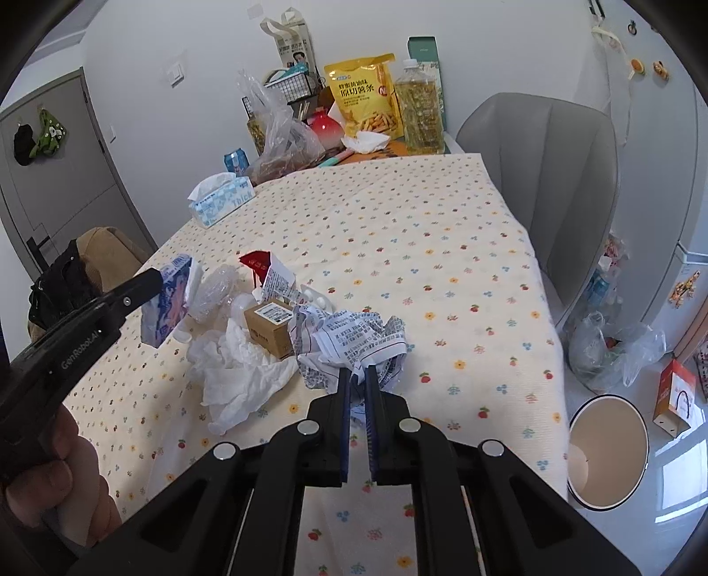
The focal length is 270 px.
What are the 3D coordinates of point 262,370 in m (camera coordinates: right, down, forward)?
(-0.062, 0.045, 0.173)

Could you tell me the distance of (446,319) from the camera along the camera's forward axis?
20.2 centimetres

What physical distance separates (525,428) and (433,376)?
72 mm

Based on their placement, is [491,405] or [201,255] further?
[201,255]

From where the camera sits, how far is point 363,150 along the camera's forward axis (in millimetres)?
632

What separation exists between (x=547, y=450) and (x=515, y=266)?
0.171 meters

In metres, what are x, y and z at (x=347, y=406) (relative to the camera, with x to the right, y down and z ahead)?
(-0.002, 0.036, 0.090)

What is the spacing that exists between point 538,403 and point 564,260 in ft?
1.847

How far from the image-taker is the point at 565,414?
127 mm

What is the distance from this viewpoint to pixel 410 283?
0.792 feet

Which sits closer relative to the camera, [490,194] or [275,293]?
[275,293]

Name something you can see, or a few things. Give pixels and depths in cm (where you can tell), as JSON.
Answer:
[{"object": "counter", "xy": [442, 266], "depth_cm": 24.8}, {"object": "open waste bin", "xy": [607, 451]}, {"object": "red wrapper", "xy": [256, 262], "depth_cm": 24.6}, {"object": "white tissue", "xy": [240, 376], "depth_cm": 17.2}, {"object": "crumpled printed paper", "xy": [354, 337], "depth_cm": 13.8}, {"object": "small cardboard box", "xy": [273, 326], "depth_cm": 18.2}]

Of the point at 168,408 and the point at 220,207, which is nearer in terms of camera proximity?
the point at 168,408

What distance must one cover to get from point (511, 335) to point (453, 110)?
92.4cm

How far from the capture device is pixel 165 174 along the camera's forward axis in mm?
1112

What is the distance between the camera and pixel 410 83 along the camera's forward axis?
402 millimetres

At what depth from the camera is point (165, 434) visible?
0.566 ft

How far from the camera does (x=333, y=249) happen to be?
0.307m
